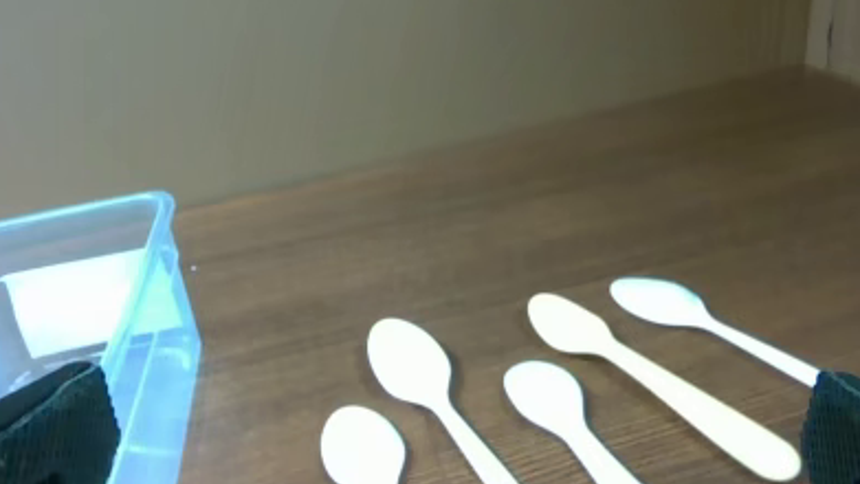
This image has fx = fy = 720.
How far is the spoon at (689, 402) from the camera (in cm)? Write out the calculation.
Real span ~ 16.5 cm
Edges: (528, 302), (799, 471)
Apparent span = sqrt((799 - 528)**2 + (471 - 302)**2) = 319 px
Distance from the camera = focal length * real span / apparent span = 720 * 16.5 / 319 = 37.2 cm
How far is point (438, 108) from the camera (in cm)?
64.1
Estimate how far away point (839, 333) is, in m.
0.37
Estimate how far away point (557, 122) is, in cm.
67.2
